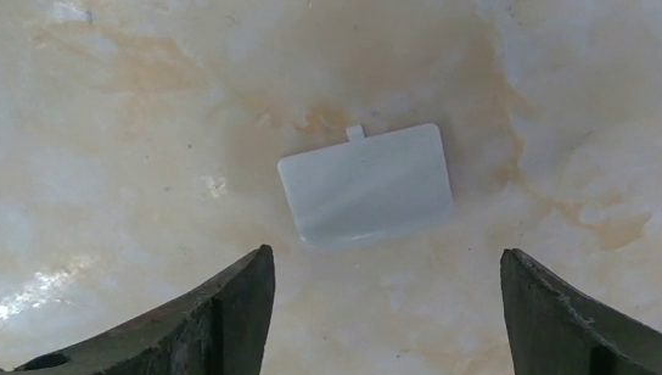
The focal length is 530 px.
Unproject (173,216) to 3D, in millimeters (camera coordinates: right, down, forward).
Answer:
(-48, 9, 169)

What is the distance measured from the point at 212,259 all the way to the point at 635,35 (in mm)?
148

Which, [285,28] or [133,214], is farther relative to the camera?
[133,214]

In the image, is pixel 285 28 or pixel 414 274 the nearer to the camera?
pixel 285 28

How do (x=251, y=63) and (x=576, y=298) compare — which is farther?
(x=251, y=63)

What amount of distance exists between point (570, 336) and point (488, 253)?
94 mm

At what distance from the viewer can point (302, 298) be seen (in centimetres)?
18.7

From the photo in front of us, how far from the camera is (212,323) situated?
0.334 ft

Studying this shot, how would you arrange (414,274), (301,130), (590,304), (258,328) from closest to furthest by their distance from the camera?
1. (590,304)
2. (258,328)
3. (301,130)
4. (414,274)

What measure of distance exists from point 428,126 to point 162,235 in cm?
9.0

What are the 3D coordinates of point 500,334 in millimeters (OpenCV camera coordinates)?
(66, 57, 198)

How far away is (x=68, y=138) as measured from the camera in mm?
157

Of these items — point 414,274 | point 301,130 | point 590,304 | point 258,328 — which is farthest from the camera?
point 414,274

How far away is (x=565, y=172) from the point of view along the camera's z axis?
6.48 inches

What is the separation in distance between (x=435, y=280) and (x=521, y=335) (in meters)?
0.07

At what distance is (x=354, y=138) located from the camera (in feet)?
0.52

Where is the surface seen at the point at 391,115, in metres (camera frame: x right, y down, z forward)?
(0.018, -0.021, 0.154)

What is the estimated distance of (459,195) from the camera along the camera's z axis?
168mm

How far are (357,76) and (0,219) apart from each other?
0.375ft

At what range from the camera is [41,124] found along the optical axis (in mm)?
155

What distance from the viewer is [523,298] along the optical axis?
0.384 ft

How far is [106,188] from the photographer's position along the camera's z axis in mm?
165

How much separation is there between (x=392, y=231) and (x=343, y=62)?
0.192 feet
